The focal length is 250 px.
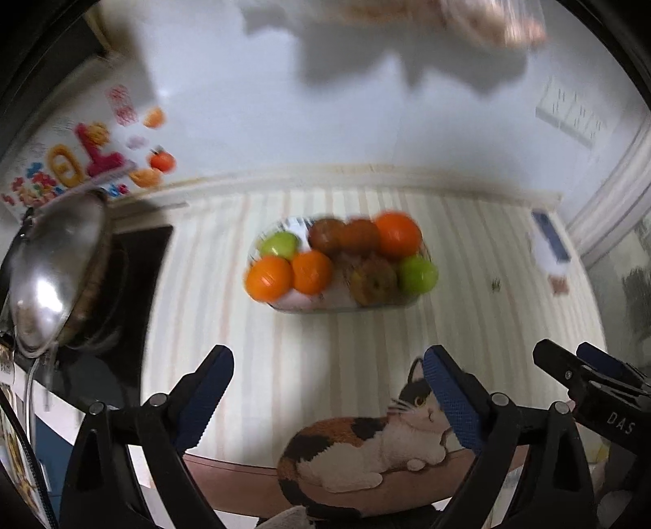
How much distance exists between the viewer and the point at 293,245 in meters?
0.352

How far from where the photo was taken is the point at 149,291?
0.361 meters

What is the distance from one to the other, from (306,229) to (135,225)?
16.14 inches

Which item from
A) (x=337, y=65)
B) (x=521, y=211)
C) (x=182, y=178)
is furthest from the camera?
(x=521, y=211)

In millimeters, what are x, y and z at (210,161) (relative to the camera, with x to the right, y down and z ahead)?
(-217, -214, 393)

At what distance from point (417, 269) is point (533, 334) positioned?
0.285 metres

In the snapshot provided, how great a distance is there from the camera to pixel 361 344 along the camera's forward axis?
1.098 ft

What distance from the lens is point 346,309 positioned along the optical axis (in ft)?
1.144

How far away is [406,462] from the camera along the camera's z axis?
0.254m

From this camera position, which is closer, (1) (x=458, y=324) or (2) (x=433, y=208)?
(1) (x=458, y=324)

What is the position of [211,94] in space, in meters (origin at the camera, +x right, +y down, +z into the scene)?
(-0.175, -0.275, 0.273)

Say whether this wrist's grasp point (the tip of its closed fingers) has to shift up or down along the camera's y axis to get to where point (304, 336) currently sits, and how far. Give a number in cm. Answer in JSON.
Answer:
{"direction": "down", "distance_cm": 5.0}

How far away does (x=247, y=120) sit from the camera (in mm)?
329

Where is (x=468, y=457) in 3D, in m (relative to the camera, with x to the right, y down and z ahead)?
(0.207, 0.266, 0.248)

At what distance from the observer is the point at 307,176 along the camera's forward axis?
1.436 feet

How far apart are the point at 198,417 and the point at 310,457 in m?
0.268

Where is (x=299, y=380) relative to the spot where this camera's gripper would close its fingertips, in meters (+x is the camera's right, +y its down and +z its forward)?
(-0.037, 0.105, 0.181)

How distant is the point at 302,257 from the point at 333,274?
2.46 inches

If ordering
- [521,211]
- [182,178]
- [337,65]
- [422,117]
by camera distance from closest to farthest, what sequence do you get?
[337,65] < [422,117] < [182,178] < [521,211]

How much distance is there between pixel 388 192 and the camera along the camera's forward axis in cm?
46.8

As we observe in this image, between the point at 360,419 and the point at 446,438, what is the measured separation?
0.436ft

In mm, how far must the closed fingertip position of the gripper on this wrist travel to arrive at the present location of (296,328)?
222

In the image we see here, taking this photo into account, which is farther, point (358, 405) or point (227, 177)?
point (227, 177)

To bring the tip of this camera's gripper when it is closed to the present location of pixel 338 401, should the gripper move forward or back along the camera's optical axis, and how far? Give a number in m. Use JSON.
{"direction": "forward", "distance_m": 0.168}

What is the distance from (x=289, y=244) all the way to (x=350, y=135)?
21.4 cm

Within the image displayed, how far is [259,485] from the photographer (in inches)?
9.38

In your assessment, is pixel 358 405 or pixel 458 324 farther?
pixel 458 324
